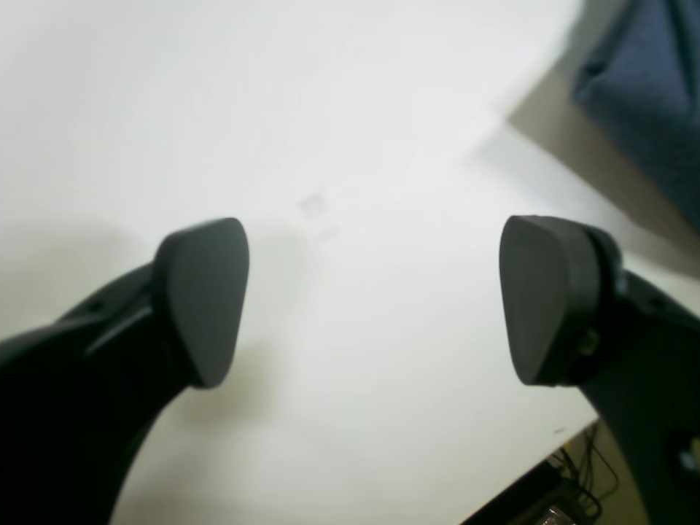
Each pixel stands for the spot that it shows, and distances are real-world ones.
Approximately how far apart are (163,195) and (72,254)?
57 millimetres

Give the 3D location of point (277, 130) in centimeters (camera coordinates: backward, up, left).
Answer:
(-20.7, 6.8, 3.6)

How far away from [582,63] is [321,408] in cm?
22.5

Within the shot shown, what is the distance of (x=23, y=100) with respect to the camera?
21.6cm

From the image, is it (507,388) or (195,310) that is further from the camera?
(507,388)

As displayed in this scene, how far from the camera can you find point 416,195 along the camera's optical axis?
204mm

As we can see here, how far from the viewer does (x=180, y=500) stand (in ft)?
0.729

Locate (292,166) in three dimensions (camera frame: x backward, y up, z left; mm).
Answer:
(-207, 49, 29)

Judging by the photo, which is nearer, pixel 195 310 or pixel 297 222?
pixel 195 310

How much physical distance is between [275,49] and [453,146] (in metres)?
0.102

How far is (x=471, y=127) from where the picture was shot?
0.199 m

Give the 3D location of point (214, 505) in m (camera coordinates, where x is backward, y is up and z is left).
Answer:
(-0.221, -0.133, 0.074)

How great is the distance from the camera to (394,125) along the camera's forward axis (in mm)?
202

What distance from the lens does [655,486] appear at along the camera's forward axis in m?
0.059

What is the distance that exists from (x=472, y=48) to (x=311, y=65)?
8.2 centimetres

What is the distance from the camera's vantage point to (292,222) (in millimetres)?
209

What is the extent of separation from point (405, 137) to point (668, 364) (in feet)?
0.549

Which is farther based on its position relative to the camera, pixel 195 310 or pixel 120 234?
pixel 120 234

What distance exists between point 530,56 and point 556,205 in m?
0.077

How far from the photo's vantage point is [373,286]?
0.209 m

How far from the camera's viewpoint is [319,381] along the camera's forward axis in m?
0.214
